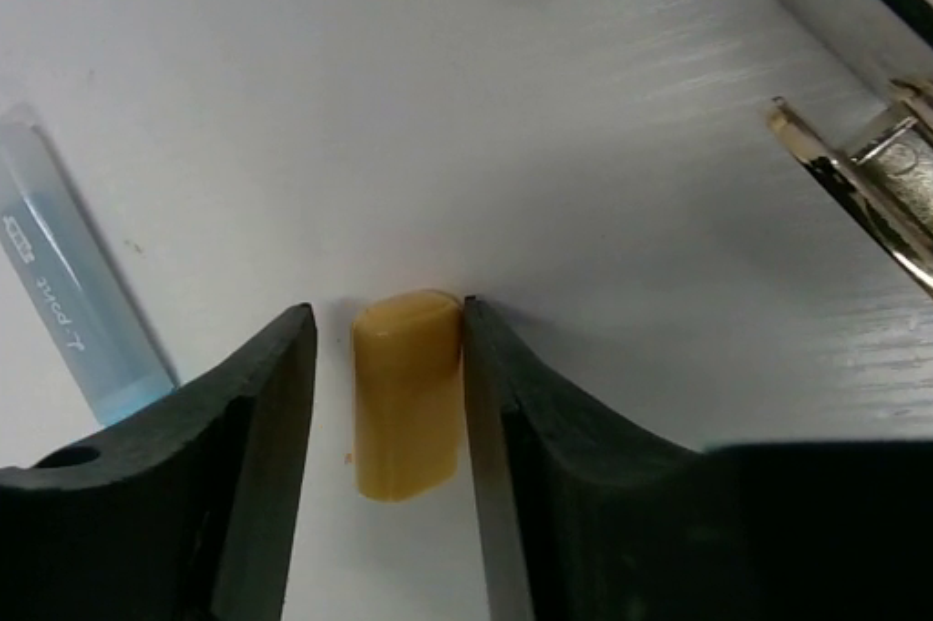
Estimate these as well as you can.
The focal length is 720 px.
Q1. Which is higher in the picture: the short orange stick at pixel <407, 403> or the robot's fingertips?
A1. The robot's fingertips

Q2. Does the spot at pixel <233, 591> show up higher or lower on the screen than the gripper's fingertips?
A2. Lower

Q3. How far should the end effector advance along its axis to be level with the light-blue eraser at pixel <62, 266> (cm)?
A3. Around 2.6 centimeters

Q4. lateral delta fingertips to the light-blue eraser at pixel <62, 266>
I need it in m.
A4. 0.082 meters to the left

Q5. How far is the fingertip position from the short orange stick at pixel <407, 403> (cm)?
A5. Around 1.8 centimeters

